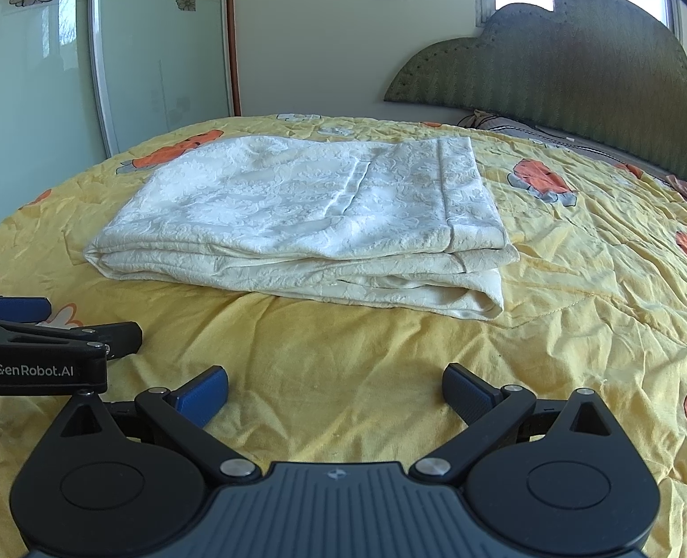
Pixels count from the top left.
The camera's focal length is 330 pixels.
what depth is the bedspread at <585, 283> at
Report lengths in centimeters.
20.1 cm
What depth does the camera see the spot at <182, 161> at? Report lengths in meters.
0.280 m
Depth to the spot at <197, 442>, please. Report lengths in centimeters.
6.2 cm
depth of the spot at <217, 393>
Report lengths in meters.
0.123 m
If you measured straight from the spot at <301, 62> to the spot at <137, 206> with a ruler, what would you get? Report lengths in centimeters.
141.5 cm
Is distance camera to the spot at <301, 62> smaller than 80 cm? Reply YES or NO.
NO
